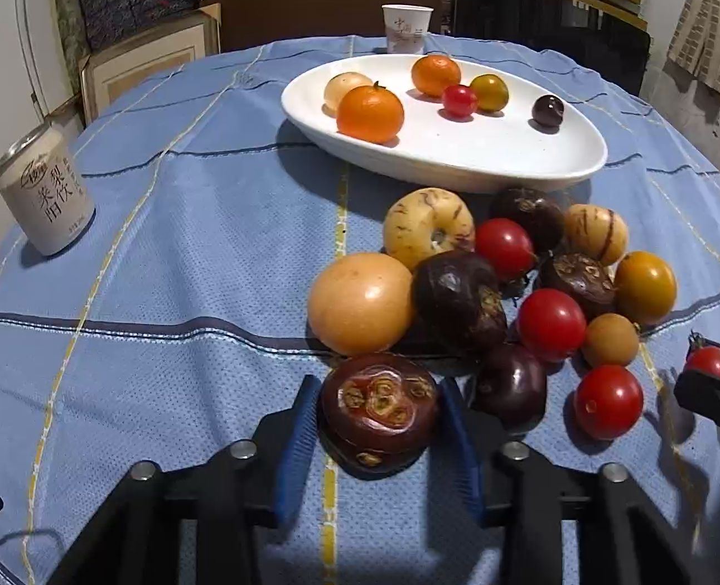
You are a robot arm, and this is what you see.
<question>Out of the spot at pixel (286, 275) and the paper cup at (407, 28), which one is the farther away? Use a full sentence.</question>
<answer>Seen from the camera, of the spot at pixel (286, 275) and the paper cup at (407, 28) the further one is the paper cup at (407, 28).</answer>
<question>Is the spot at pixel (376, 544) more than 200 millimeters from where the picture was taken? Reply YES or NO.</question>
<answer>NO</answer>
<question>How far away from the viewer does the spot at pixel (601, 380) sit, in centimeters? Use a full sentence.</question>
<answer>In camera coordinates, the spot at pixel (601, 380) has a depth of 10.2 centimeters.</answer>
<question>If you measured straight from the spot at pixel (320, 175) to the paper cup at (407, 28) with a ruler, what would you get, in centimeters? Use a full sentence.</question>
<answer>A straight line from the spot at pixel (320, 175) to the paper cup at (407, 28) would be 34.7 centimeters long.</answer>
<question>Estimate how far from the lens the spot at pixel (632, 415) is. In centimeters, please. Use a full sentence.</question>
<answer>Looking through the camera, the spot at pixel (632, 415) is about 9.2 centimeters away.</answer>
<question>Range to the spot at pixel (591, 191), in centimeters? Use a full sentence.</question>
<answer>Relative to the camera, the spot at pixel (591, 191) sits at a depth of 21.3 centimeters.</answer>
